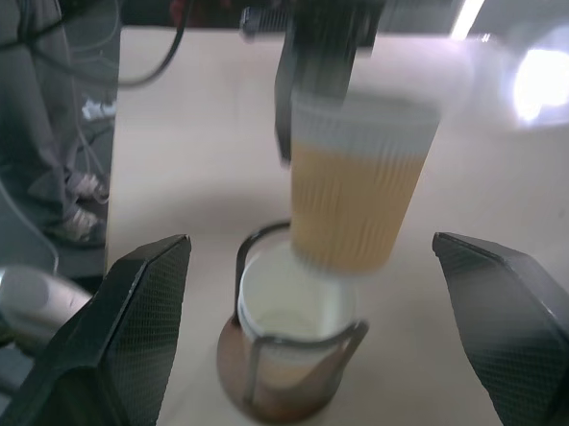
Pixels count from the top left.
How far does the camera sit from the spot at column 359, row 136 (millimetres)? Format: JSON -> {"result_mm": 156}
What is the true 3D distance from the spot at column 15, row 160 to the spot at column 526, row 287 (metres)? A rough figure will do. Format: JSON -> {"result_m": 1.13}
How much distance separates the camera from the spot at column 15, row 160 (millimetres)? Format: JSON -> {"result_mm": 928}
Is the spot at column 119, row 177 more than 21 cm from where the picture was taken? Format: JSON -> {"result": true}
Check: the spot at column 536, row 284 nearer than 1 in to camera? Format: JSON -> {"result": false}
